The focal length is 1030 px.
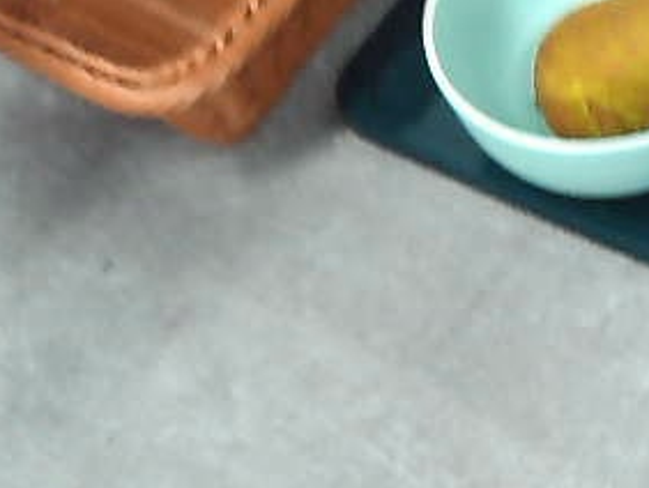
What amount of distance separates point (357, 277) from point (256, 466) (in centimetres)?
7.9

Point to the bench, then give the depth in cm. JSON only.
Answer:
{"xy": [334, 408], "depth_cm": 35.4}

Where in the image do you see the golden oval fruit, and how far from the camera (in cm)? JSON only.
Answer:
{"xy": [645, 58], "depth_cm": 33.8}

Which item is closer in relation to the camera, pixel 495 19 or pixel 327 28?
pixel 495 19

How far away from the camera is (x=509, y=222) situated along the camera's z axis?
1.236 ft

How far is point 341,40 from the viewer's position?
453mm

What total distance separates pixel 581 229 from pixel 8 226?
0.783 ft

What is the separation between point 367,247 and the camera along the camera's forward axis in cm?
38.9

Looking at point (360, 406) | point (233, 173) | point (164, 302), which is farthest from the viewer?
point (233, 173)

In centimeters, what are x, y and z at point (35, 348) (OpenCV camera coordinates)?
(-11.1, 4.1, 40.8)

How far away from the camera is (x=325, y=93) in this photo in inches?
17.26

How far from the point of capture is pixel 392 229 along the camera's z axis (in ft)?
1.28

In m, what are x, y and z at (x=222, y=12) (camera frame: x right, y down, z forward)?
(-0.044, -0.099, 0.470)

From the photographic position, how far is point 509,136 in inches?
12.89

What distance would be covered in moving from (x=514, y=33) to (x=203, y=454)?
190mm

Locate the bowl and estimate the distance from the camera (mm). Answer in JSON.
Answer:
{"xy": [611, 159], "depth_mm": 319}

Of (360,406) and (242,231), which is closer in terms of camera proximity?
(360,406)

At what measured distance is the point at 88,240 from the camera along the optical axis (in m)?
0.43

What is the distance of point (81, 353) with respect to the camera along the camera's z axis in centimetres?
40.0

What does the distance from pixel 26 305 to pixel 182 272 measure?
6.6cm
